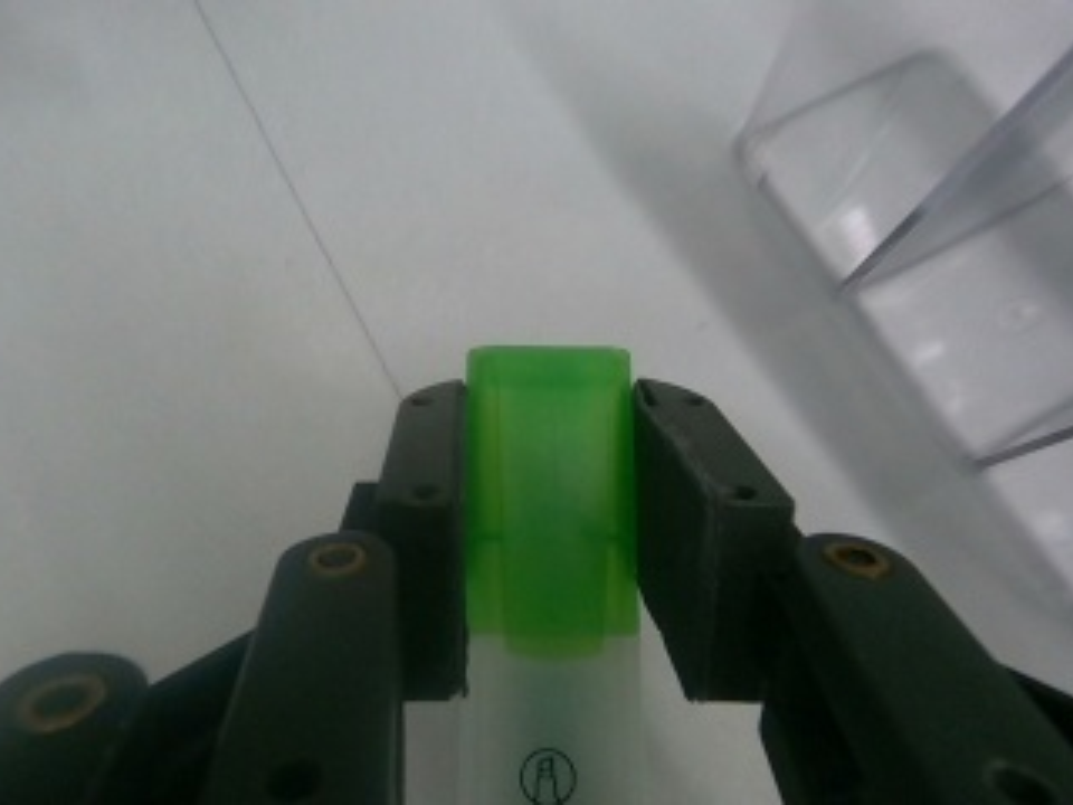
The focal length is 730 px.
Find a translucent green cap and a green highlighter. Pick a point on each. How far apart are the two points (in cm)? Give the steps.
Translucent green cap: pixel (548, 394), depth ~ 8.9 cm
Green highlighter: pixel (551, 602), depth ~ 8.0 cm
Offset in the image plane ~ 2.3 cm
Depth offset = 8.9 - 8.0 = 0.9 cm
Distance = sqrt(offset in the image plane**2 + depth offset**2) = sqrt(2.3**2 + 0.9**2) = 2.5 cm
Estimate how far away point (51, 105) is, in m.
0.170
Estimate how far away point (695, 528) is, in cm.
7.3
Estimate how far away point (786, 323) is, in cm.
14.8
